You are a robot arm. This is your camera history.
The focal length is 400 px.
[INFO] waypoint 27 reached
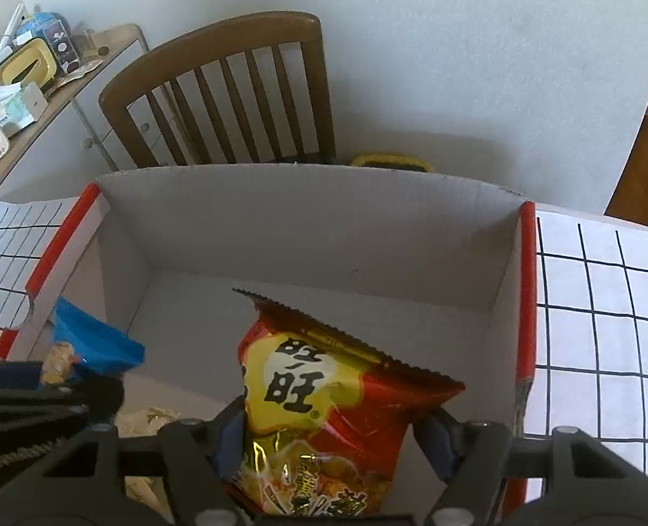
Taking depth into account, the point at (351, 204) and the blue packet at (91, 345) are 154 mm apart.
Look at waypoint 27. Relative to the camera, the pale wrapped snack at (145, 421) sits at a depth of 219 mm.
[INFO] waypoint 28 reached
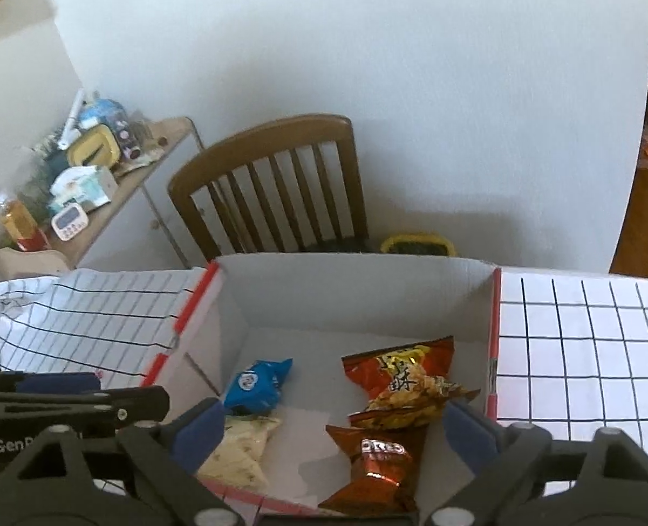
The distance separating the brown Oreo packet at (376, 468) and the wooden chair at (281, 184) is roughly 824 mm.
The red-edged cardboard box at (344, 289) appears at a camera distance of 385 mm.
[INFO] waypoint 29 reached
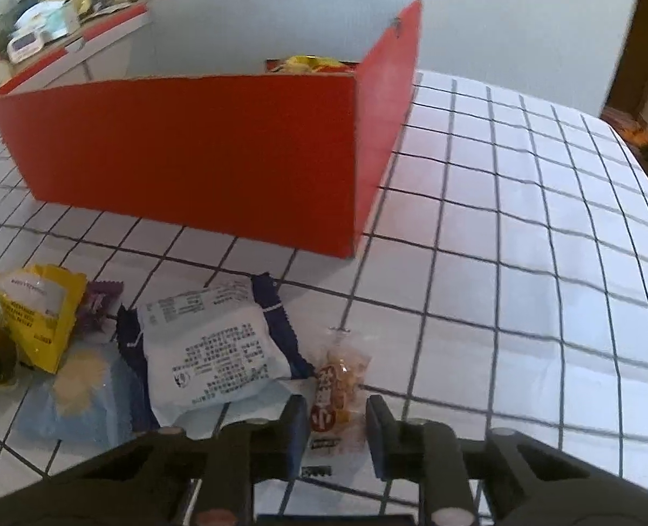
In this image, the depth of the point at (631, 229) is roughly 247 mm.
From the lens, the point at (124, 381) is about 156 mm away.
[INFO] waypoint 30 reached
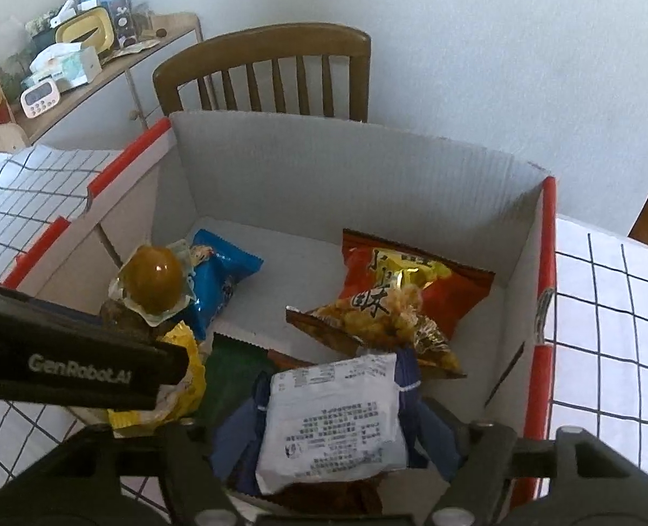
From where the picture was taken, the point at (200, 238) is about 304 mm away.
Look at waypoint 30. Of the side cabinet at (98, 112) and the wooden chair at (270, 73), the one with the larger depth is the wooden chair.
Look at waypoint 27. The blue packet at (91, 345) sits 173 mm from the camera.
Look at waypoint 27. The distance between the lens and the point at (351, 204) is 217 mm.
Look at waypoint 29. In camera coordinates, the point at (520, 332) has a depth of 190 mm.
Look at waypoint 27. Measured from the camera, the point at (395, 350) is 253 mm away.
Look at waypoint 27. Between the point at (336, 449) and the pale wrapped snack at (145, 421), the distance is 161 mm.
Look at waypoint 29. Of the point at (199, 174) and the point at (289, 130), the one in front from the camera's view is the point at (289, 130).
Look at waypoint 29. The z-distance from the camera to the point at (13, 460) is 142 mm.
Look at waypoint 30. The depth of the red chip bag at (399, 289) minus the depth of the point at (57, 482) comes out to 156 mm.
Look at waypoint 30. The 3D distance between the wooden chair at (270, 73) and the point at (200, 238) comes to 657 mm.
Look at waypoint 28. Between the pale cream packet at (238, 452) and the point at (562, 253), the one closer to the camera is the pale cream packet at (238, 452).
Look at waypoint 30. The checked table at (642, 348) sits 236 mm from the camera.
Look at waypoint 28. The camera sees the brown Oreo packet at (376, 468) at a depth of 267 mm.
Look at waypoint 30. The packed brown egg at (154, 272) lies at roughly 230 mm from the camera.
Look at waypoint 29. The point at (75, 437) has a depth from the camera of 146 mm.
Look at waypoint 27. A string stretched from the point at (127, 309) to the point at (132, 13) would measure 921 mm.
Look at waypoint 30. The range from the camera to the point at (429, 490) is 191 mm.
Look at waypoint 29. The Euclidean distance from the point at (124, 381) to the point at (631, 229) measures 350 mm.
